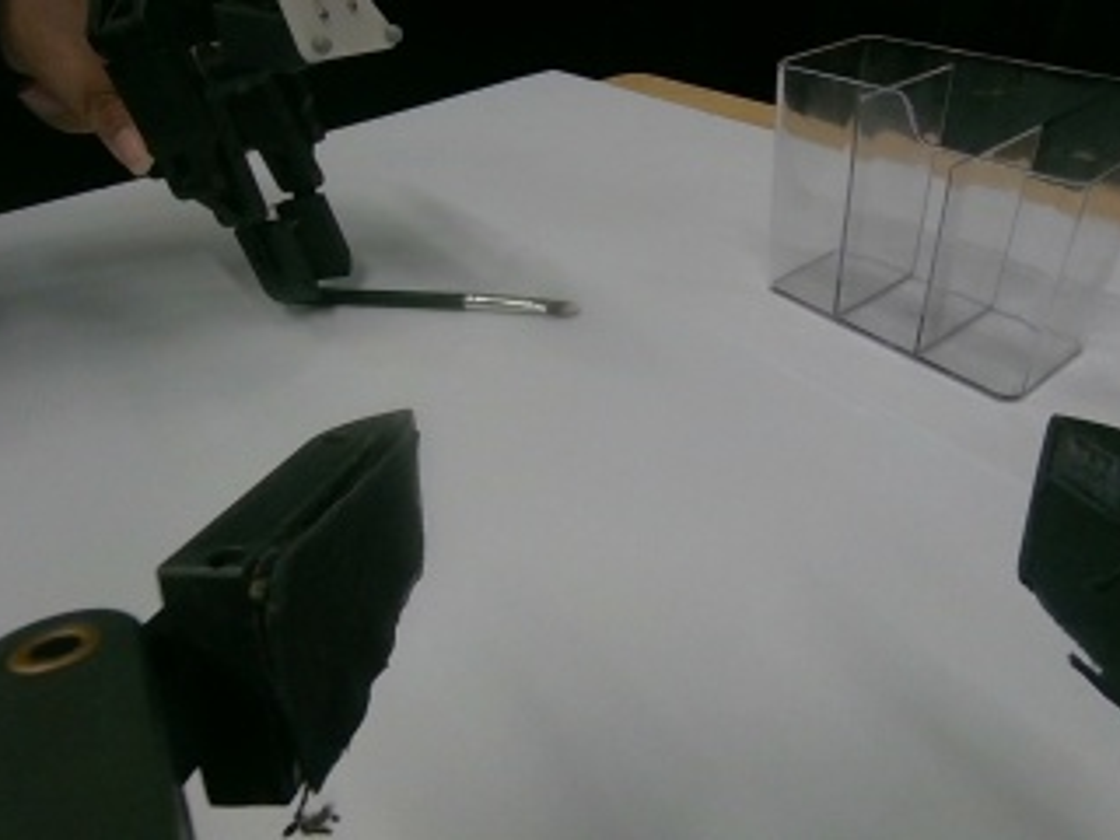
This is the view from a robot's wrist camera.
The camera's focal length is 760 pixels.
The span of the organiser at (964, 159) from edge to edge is 133 millimeters.
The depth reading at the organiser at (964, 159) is 254 millimeters.
